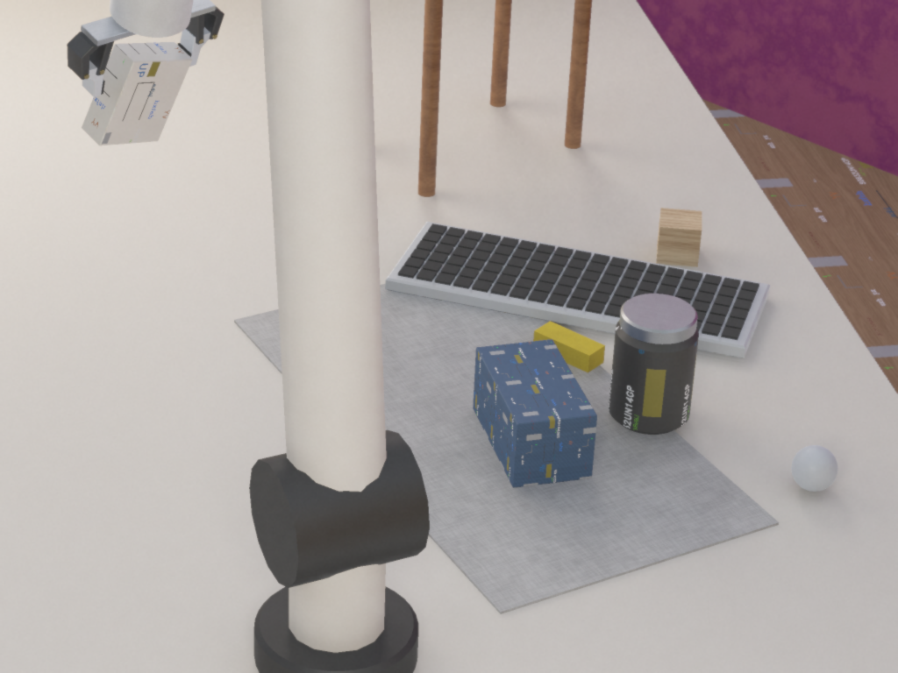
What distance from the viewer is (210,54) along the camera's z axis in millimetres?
2660

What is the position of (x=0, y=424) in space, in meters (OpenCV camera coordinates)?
(-0.395, 0.078, 1.959)

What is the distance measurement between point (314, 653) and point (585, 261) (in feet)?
2.25

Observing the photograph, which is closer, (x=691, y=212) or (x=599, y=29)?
(x=691, y=212)

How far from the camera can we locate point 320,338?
5.039ft

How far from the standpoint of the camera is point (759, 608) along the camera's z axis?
1.77 metres

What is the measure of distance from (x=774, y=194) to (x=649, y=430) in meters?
2.56

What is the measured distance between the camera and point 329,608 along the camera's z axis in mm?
1632

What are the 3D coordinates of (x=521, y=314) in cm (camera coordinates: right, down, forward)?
(7.0, -2.2, 214.9)

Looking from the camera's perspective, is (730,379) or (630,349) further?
(730,379)

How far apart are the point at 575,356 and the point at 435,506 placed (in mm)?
265

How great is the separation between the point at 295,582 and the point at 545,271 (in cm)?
67.9

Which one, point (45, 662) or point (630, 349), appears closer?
point (45, 662)

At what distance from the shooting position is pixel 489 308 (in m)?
2.16

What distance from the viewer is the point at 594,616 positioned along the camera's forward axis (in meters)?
1.76

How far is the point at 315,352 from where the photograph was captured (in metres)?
1.54

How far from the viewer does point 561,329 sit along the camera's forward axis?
209.7 cm
